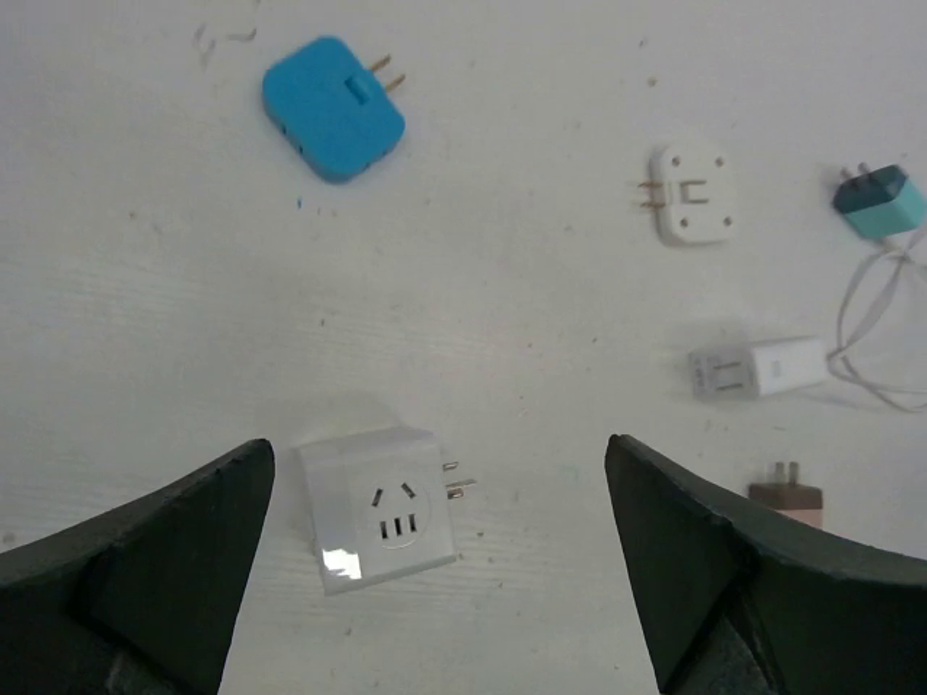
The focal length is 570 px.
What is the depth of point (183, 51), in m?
0.281
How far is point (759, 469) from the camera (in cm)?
38.6
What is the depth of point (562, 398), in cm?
33.9
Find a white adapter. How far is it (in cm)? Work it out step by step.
Position in the image: (755, 369)
Edge pixels: (755, 342), (761, 396)
Span in the image = √((761 − 755)² + (396 − 342)²) = 54 px
Real span ≈ 3.2 cm
Distance from the camera = focal length × real span / span in the image = 570 × 3.2 / 54 = 33.8 cm
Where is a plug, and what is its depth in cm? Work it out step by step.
Position in the image: (326, 102)
Edge pixels: (300, 50), (383, 156)
Span in the image = √((383 − 300)² + (156 − 50)²) = 135 px
Real span ≈ 6.6 cm
Distance from the camera = focal length × real span / span in the image = 570 × 6.6 / 135 = 27.9 cm
